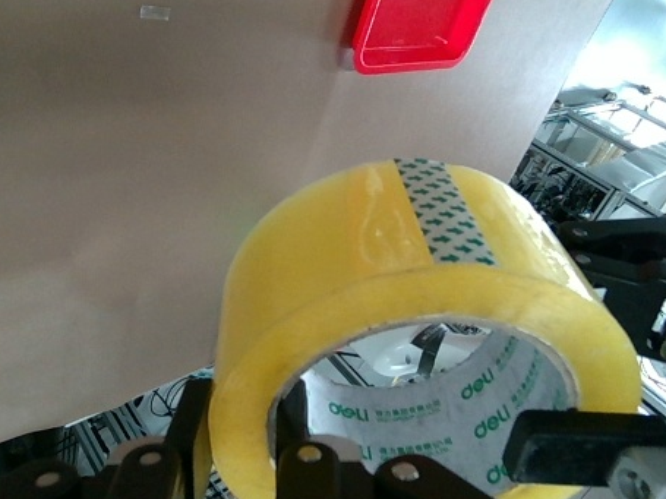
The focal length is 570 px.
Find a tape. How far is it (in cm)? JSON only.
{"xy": [417, 242], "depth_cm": 12.8}
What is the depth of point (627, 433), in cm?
14.3
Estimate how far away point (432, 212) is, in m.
0.136
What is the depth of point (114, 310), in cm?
77.5
